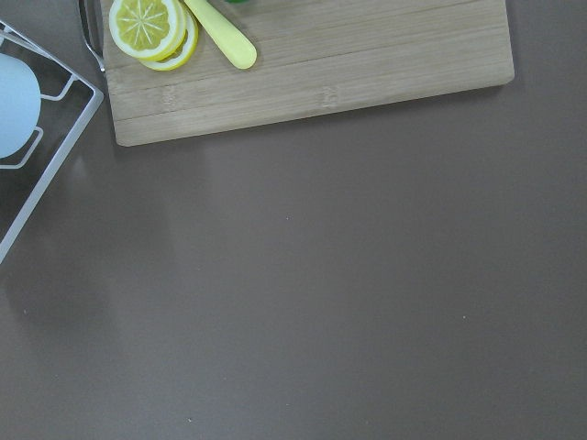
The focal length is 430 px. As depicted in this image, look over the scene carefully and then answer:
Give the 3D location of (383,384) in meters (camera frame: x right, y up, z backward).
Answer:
(0.077, -0.139, -0.367)

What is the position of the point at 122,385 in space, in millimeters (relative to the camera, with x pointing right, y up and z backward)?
(-158, -150, -392)

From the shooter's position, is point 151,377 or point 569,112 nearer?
point 569,112

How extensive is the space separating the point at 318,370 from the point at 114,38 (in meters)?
0.32

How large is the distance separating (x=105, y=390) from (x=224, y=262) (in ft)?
0.55

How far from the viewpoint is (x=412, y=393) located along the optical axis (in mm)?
365

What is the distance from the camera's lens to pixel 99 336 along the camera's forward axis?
392 mm

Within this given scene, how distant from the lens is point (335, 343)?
1.211ft

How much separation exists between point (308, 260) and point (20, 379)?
0.30 m

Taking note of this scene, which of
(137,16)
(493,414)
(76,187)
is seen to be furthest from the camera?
(76,187)

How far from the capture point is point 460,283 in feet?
1.16

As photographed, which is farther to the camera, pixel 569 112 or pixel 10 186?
pixel 10 186

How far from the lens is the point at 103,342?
392 millimetres

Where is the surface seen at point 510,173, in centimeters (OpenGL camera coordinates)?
(17.5, 4.0, -34.5)

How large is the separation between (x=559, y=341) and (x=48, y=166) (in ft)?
1.52

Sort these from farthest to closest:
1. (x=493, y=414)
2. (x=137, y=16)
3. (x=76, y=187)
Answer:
(x=76, y=187) → (x=493, y=414) → (x=137, y=16)

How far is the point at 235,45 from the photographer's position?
0.34 metres

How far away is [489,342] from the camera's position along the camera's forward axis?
0.35 meters

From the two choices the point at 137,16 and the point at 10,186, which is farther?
the point at 10,186

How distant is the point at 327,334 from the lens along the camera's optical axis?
1.211ft

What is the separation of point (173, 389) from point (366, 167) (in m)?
0.26

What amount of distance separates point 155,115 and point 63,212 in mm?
127

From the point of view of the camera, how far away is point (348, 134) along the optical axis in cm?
35.7
